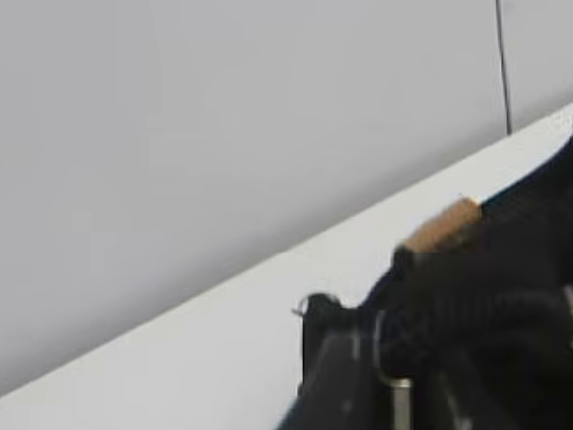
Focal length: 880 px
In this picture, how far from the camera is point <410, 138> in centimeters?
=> Approx. 58.0 cm
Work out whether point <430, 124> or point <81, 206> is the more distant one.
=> Point <430, 124>
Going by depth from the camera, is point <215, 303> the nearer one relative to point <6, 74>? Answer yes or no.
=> No
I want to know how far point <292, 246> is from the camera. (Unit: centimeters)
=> Approx. 57.0 cm
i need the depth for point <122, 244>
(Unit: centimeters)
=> Approx. 51.3 cm
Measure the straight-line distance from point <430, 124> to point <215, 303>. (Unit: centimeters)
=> Approx. 18.7 cm
